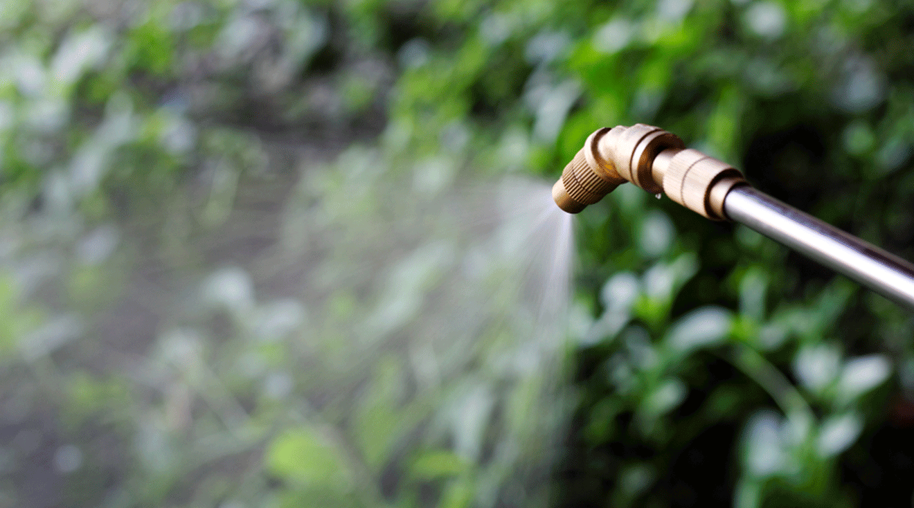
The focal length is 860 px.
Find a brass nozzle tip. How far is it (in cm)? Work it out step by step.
Pixel: (586, 177)
Edges: (565, 210), (608, 129)
Apparent span = √((608 − 565)² + (210 − 129)²) = 92 px
True span ≈ 3.4 cm
Distance = focal length × true span ÷ apparent span = 860 × 3.4 ÷ 92 = 31.8 cm
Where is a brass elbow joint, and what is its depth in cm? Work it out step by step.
Pixel: (645, 171)
Edges: (567, 165), (744, 180)
Apparent span = √((744 − 567)² + (180 − 165)²) = 178 px
True span ≈ 6.0 cm
Distance = focal length × true span ÷ apparent span = 860 × 6.0 ÷ 178 = 29.0 cm
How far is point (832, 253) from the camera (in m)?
0.227
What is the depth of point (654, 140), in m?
0.284
